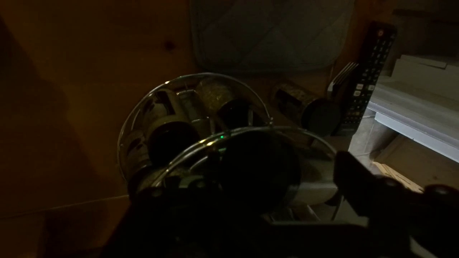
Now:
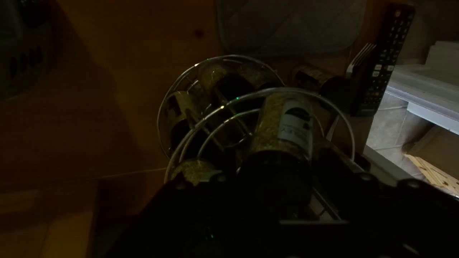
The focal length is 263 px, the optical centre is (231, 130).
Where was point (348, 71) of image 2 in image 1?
[329, 89]
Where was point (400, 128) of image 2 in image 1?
[368, 137]
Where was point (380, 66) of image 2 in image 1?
[361, 85]
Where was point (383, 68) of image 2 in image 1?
[364, 88]
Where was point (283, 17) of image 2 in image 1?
[264, 31]
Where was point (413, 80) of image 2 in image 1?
[382, 92]
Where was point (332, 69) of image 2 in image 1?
[314, 87]
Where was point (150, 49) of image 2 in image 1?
[111, 62]
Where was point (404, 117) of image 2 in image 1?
[372, 126]
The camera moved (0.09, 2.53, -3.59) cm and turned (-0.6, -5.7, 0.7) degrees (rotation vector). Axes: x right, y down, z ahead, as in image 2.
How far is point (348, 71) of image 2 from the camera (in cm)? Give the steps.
In image 1: (329, 89)
Lens distortion: small
Corrected for the turn = (329, 89) rotated by (0.6, 5.7, -0.7) degrees = (360, 83)
Disparity in x = 360 − 348 = 12 px
Pixels from centre = 360 − 231 = 129 px
Depth = (focal length × move right − pixels from centre × move ahead) ÷ disparity = (263 × 0.09 − 129 × (-3.59)) ÷ 12 = (23.67 − (-463.11)) ÷ 12 = 486.78 ÷ 12 = 40.6 cm
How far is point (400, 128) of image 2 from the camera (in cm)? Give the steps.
In image 1: (368, 137)
Lens distortion: small
Corrected for the turn = (368, 137) rotated by (0.6, 5.7, -0.7) degrees = (403, 133)
Disparity in y = 133 − 128 = 5 px, too small to triangulate
Depth ≈ 168.0 cm
